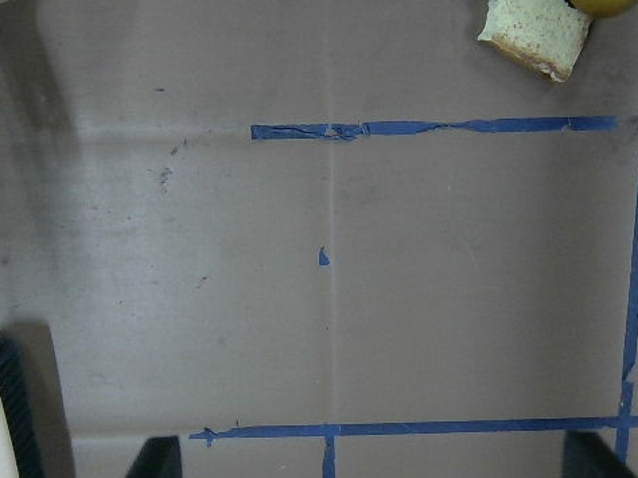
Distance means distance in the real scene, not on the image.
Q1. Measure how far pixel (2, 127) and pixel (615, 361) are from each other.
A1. About 499 millimetres

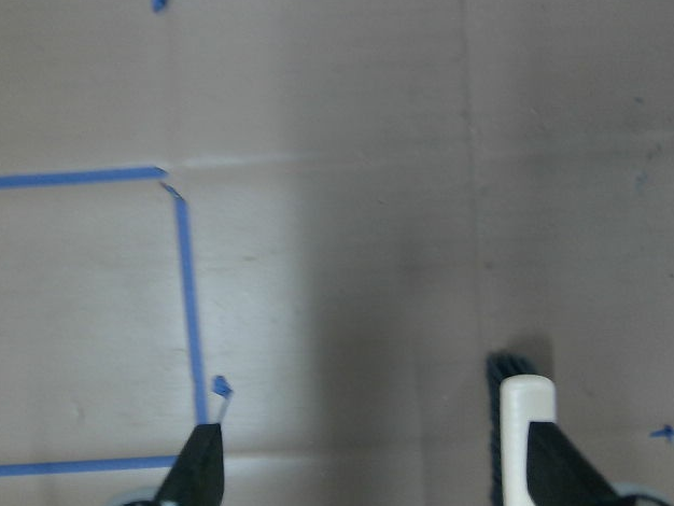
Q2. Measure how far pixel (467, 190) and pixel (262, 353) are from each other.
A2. About 213 millimetres

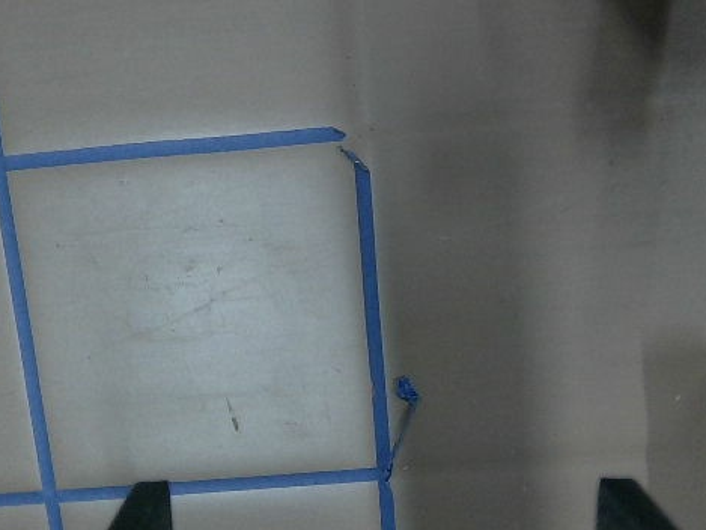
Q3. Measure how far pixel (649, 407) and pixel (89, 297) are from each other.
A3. About 391 millimetres

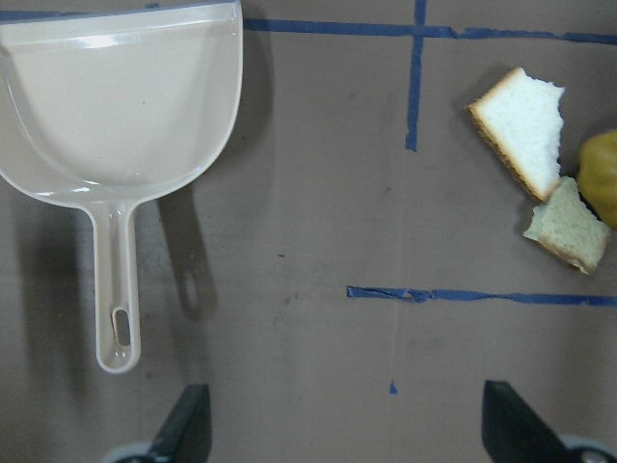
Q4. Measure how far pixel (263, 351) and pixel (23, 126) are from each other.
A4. About 305 millimetres

